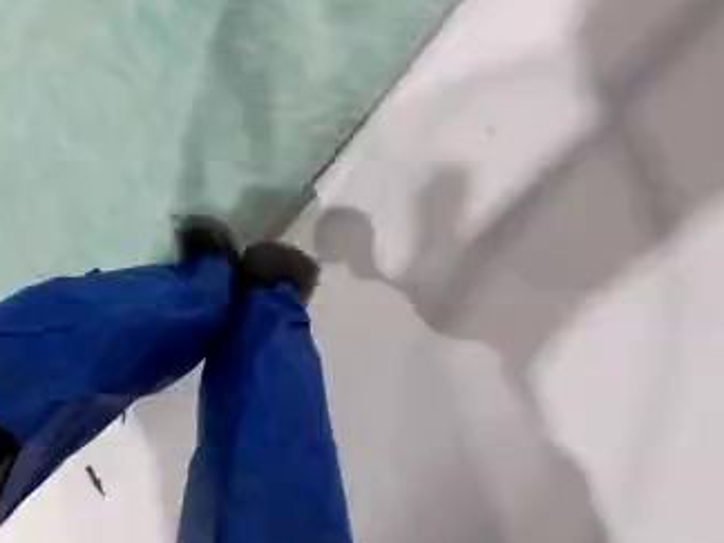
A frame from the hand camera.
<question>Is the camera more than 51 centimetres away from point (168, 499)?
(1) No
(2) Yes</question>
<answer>(1) No</answer>
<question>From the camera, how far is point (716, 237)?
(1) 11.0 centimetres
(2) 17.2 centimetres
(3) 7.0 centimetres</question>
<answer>(2) 17.2 centimetres</answer>
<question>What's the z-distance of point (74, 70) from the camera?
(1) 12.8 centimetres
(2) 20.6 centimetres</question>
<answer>(2) 20.6 centimetres</answer>
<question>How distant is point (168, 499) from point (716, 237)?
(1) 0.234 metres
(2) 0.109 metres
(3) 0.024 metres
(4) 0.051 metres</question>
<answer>(2) 0.109 metres</answer>
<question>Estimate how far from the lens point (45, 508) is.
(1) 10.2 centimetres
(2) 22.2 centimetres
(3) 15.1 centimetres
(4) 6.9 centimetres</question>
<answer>(2) 22.2 centimetres</answer>
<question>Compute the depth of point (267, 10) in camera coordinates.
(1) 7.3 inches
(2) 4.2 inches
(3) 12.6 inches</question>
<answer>(1) 7.3 inches</answer>
